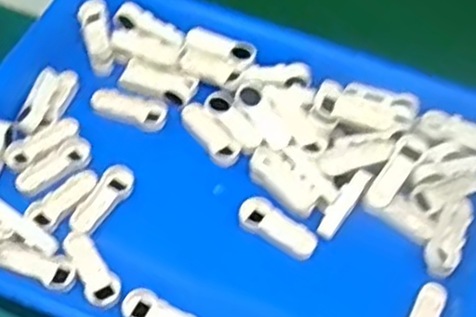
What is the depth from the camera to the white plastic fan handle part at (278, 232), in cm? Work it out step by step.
Edge pixels: (240, 205), (315, 249)
Actual size across the view ~ 5.2 cm
Apparent size = sqrt((315 - 240)**2 + (249 - 205)**2) = 87 px
Focal length ~ 720 px
Distance from the camera = focal length * actual size / apparent size = 720 * 5.2 / 87 = 43.0 cm
